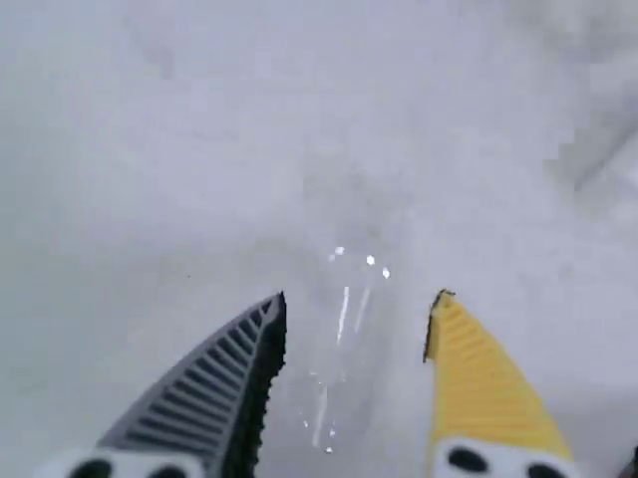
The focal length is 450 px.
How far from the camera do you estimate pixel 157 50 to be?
167 millimetres

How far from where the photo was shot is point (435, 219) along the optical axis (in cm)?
18.1

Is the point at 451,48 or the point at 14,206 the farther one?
the point at 14,206

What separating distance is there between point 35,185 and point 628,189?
237mm

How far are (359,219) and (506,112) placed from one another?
2.65 inches

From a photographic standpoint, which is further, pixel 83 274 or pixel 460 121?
pixel 83 274

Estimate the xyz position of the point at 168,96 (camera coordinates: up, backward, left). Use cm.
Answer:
(5.5, -17.3, 5.8)

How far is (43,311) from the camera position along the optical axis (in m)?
0.21

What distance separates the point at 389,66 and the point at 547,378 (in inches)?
6.01

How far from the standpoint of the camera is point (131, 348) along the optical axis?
214 millimetres

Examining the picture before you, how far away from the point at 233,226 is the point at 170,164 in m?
0.04

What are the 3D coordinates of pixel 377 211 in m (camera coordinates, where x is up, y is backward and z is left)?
(0.012, -0.182, -0.023)

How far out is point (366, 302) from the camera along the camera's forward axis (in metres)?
0.20

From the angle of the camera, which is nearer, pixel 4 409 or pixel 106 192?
pixel 106 192

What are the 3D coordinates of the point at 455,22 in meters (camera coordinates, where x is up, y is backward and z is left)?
(0.075, -0.155, -0.047)

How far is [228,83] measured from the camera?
6.66 inches

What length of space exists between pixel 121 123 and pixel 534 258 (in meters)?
0.17

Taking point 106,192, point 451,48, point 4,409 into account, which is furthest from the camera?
point 4,409

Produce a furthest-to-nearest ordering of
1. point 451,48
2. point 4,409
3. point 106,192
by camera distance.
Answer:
point 4,409, point 106,192, point 451,48

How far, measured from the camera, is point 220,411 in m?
0.09

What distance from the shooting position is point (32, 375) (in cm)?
22.5

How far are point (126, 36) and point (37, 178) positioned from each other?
72 millimetres

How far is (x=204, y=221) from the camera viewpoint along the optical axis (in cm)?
18.9
